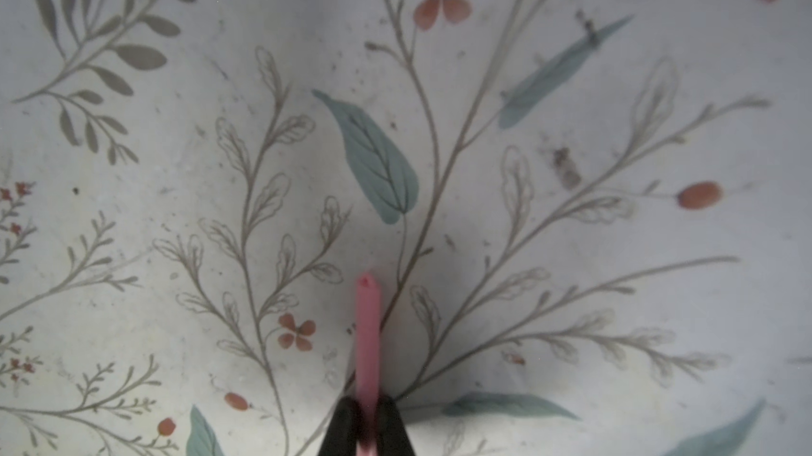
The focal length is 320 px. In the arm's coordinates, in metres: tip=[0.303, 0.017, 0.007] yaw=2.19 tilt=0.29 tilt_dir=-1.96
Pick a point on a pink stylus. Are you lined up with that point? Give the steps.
Pink stylus: pixel (366, 288)
Where the gripper would land: (372, 415)
Error right in the image ≈ -0.002 m
Error up in the image ≈ 0.037 m
Image right, in the arm's axes = (cos(yaw), sin(yaw)) = (cos(2.19), sin(2.19)) = (-0.580, 0.814)
Image up, in the arm's axes = (-sin(yaw), cos(yaw)) = (-0.814, -0.580)
Move = error right × image right + error up × image up = -0.002 × (-0.580, 0.814) + 0.037 × (-0.814, -0.580) = (-0.029, -0.023) m
Goal = tip + move = (0.303, 0.017) + (-0.029, -0.023) = (0.274, -0.006) m
Length of the move = √((-0.029)² + (-0.023)²) = 0.037 m
Lined up (within 0.02 m)? 0.037 ≥ 0.02, so no
